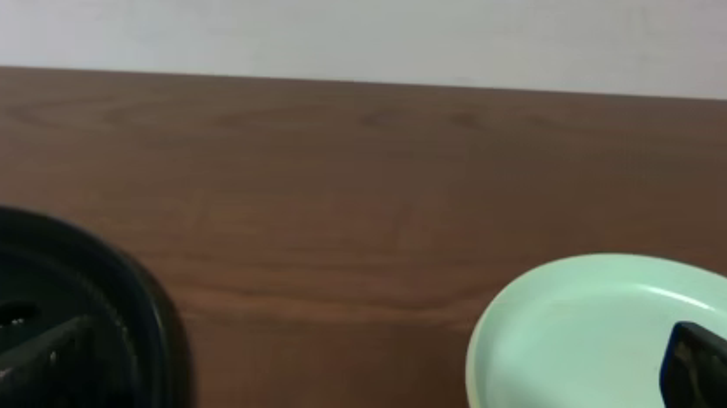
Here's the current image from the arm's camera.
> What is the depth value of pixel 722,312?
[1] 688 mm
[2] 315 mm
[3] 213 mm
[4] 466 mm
2
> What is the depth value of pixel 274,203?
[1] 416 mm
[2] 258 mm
1
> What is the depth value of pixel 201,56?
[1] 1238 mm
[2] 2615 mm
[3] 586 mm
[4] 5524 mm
3
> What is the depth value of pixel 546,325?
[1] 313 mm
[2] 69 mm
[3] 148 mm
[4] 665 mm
1
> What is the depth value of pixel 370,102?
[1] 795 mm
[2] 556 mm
2
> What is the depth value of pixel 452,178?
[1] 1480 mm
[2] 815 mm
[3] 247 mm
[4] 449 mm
4
